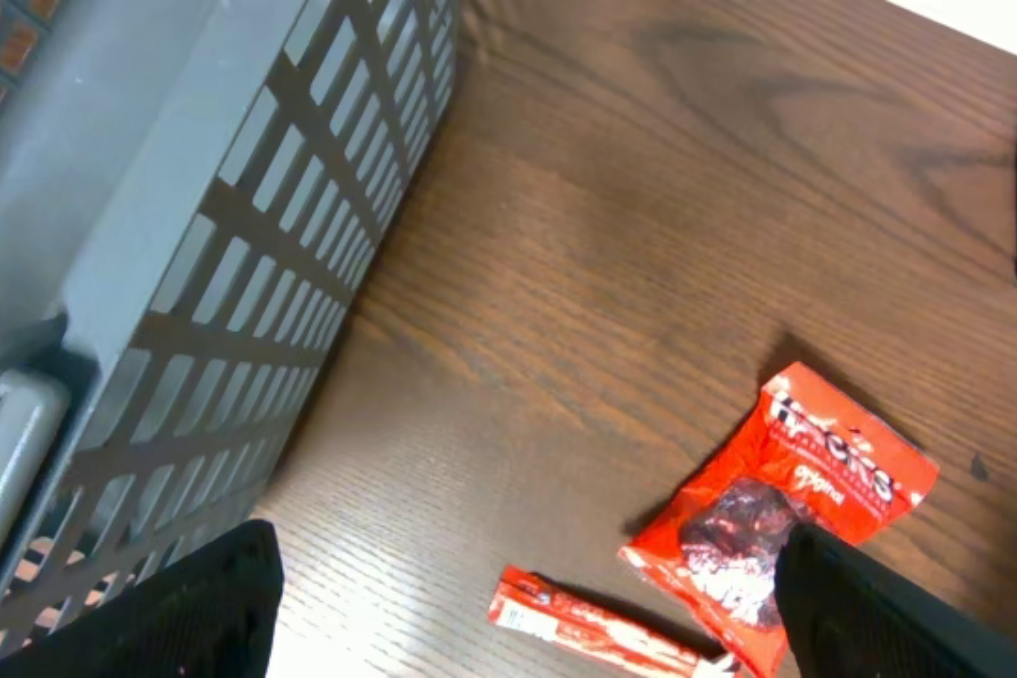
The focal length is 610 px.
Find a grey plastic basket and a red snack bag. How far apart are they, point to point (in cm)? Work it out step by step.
Grey plastic basket: pixel (170, 208), depth ≈ 11.9 cm
Red snack bag: pixel (814, 464), depth ≈ 34.6 cm
Gap across the image ≈ 25.3 cm
Depth gap = 34.6 − 11.9 = 22.7 cm
Total distance = √(gap across the image² + depth gap²) = √(25.3² + 22.7²) = 34.0 cm
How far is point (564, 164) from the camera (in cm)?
39.7
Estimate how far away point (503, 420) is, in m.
0.38
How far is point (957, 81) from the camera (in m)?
0.41
